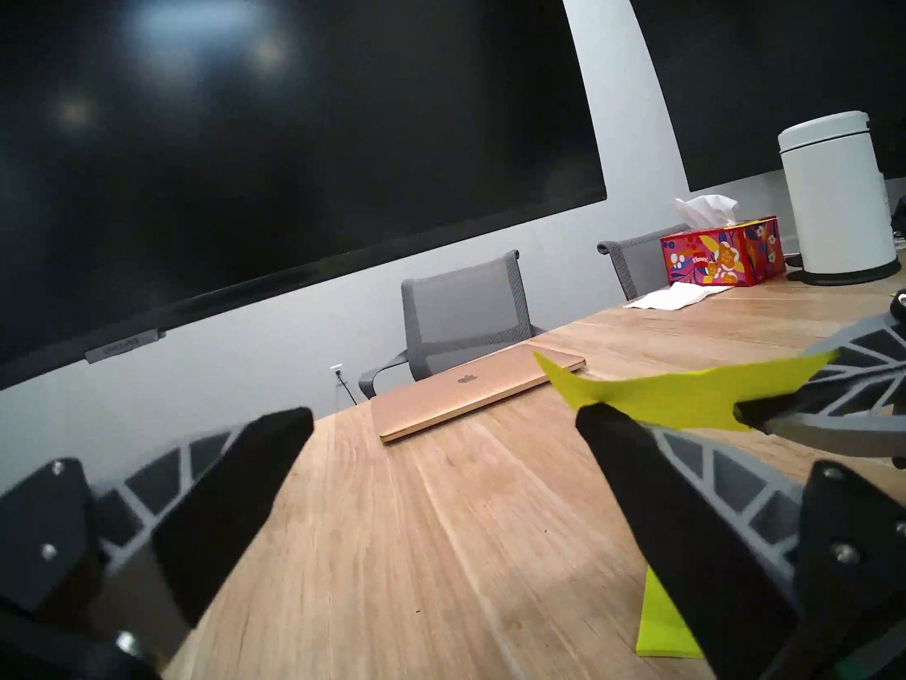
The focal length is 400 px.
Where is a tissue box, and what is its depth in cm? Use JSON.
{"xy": [739, 254], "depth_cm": 73.4}
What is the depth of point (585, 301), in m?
2.707
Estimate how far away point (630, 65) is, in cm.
255.1
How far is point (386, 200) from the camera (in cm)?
28.4
